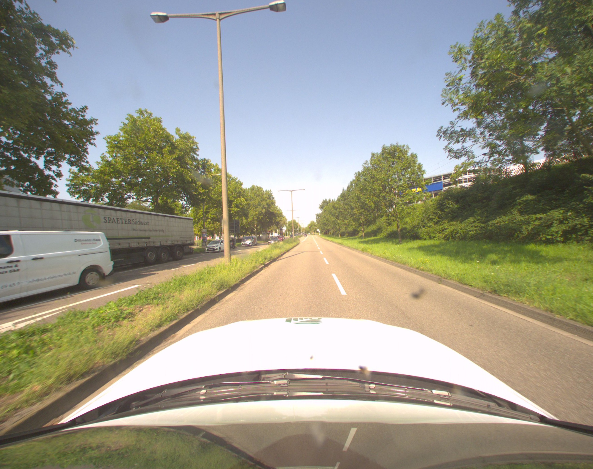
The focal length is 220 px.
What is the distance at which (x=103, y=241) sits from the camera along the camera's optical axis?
8.05 meters

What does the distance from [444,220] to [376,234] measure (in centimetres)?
1674

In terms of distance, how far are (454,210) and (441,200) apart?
2330mm

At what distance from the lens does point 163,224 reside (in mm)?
15827

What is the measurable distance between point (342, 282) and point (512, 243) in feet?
34.8

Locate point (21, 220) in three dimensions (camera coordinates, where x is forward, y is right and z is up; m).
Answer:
(8.00, -10.05, 0.45)

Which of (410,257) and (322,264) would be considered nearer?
(410,257)

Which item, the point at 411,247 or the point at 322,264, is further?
the point at 411,247

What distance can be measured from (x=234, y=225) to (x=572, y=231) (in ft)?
138

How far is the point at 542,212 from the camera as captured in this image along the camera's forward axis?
12007 mm

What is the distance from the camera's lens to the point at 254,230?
7556 cm

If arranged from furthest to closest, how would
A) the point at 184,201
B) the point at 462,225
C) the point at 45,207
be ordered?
the point at 184,201 > the point at 462,225 > the point at 45,207

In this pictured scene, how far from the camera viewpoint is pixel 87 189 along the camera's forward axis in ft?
60.8

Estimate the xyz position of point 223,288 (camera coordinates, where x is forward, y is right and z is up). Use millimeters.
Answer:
(5779, -2010, -1432)

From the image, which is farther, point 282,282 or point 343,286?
point 282,282

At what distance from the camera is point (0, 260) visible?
5304 mm

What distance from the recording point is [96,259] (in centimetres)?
759

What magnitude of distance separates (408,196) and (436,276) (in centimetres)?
1162

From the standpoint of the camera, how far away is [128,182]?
19.9m

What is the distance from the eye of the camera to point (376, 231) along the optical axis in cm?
3969

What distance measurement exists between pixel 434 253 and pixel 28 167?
2180cm

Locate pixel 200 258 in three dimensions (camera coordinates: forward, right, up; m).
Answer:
(18.87, -8.50, -2.10)

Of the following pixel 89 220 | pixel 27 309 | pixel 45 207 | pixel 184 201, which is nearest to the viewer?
pixel 27 309
